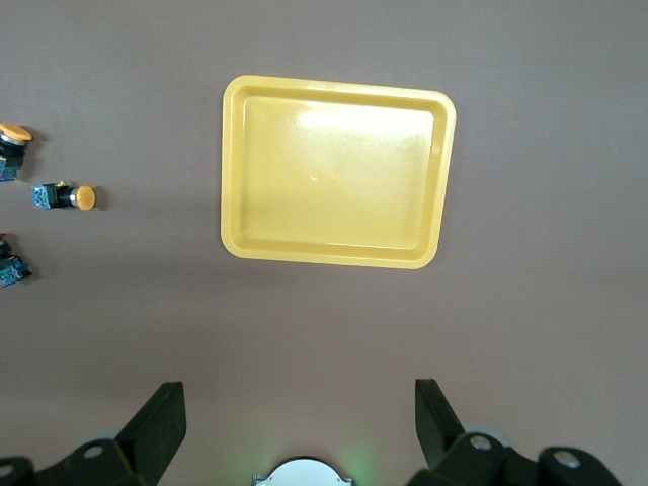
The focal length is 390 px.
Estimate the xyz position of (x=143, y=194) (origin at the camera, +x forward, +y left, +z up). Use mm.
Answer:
(605, 284, 77)

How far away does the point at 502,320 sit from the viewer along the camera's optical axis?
661 millimetres

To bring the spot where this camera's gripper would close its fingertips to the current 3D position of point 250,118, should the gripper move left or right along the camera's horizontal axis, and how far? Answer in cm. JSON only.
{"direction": "left", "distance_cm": 10.1}

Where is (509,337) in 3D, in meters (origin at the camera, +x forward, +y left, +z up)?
(0.669, -0.315, -0.160)

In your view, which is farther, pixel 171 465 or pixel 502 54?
pixel 171 465

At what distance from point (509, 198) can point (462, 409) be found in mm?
382

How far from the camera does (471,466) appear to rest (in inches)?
3.72

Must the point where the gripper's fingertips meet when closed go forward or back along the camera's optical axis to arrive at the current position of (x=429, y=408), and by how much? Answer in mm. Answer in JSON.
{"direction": "back", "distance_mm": 38}

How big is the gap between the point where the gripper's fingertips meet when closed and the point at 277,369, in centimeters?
54.0

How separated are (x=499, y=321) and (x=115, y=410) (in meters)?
0.690

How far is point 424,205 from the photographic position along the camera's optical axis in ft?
2.007

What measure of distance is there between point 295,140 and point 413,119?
180mm

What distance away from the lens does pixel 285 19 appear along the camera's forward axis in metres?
0.549

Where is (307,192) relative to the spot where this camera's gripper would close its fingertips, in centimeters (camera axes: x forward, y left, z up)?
(44.4, 1.9, 14.0)

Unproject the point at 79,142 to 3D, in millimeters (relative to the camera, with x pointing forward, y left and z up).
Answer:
(585, 372, 154)

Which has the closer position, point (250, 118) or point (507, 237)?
point (250, 118)

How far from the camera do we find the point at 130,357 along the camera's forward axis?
0.669 meters

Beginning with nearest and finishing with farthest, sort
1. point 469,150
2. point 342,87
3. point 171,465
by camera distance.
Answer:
point 342,87, point 469,150, point 171,465

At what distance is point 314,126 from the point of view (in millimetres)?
585

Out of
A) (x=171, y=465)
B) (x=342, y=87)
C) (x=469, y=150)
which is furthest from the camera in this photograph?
(x=171, y=465)

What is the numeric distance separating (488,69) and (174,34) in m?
0.454

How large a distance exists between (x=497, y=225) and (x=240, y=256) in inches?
16.07

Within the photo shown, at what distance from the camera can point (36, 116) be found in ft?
1.890

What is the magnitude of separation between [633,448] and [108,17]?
44.68 inches

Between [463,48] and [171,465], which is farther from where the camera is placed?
[171,465]

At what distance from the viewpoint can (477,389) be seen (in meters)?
0.691

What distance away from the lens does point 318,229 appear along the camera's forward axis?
62.2 centimetres
